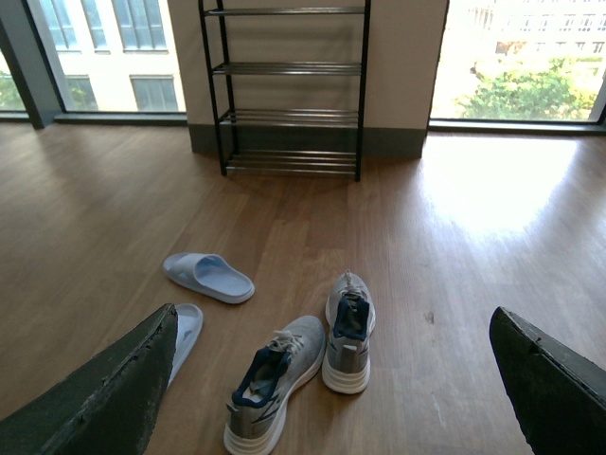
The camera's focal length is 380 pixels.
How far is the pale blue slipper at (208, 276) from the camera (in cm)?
88.4
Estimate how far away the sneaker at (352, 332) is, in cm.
64.6
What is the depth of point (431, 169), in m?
1.420
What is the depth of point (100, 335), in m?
0.758
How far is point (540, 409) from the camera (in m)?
0.081
